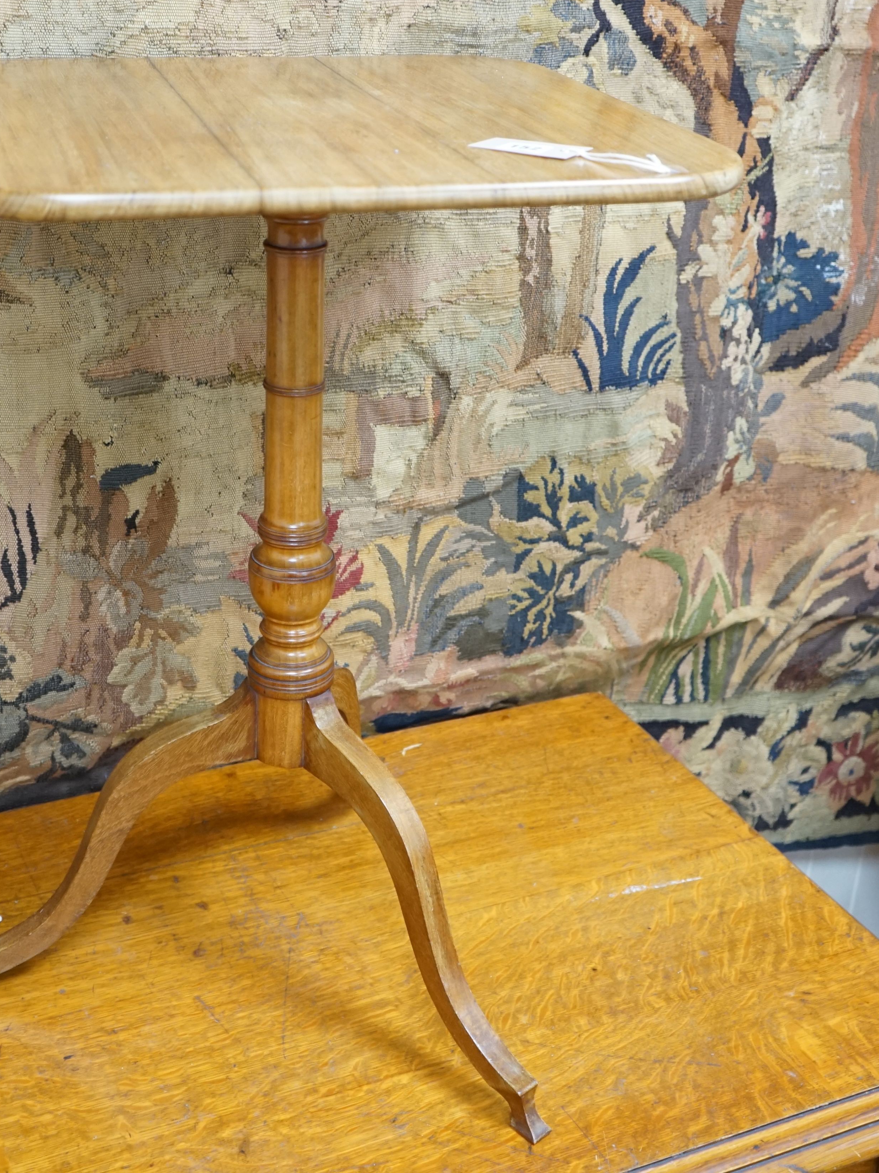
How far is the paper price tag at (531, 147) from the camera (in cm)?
61.3
